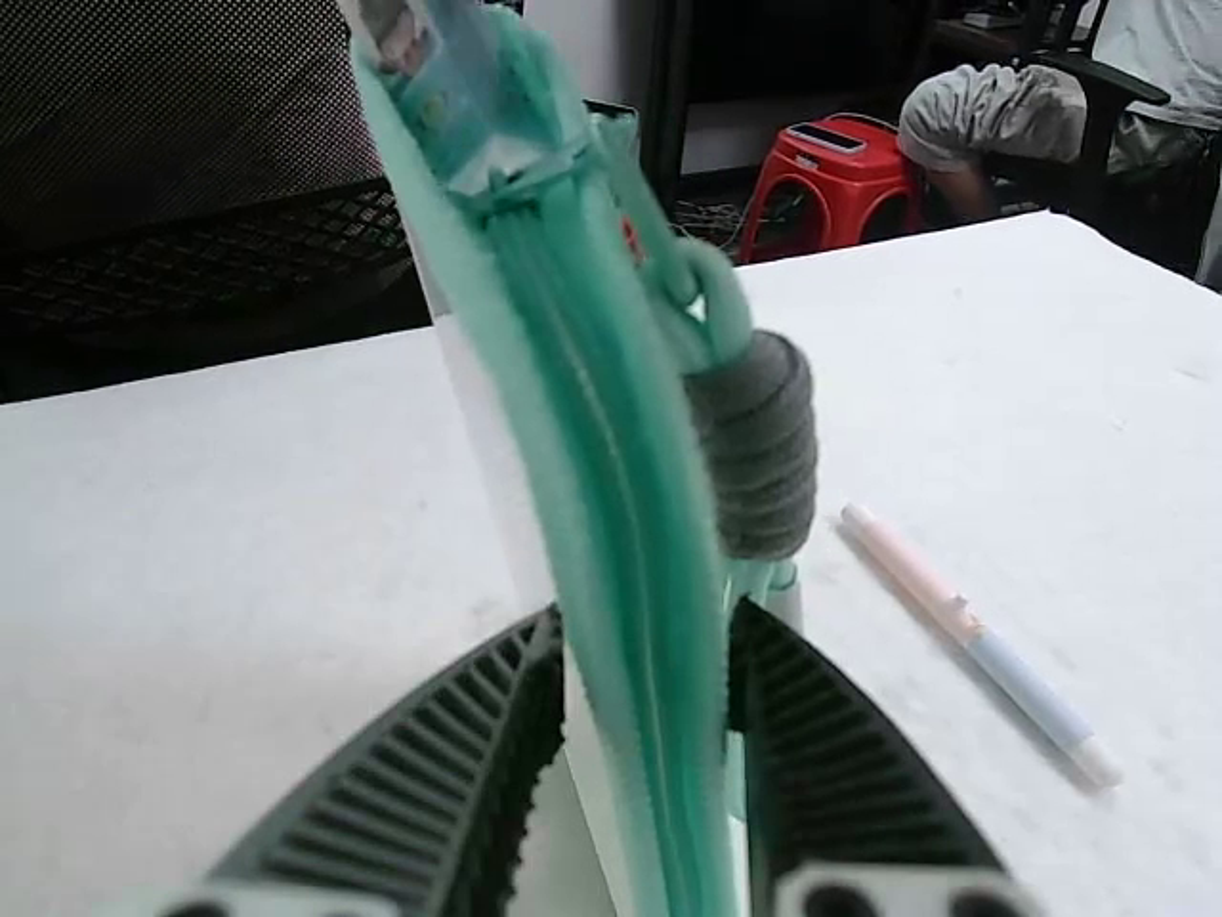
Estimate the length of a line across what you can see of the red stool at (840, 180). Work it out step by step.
Real span ≈ 39.4 cm
Edges: (754, 196), (912, 168)
Apparent span = √((912 - 754)² + (196 - 168)²) = 160 px
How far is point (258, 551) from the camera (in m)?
0.358
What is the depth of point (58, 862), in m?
0.255
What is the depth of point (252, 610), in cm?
33.2
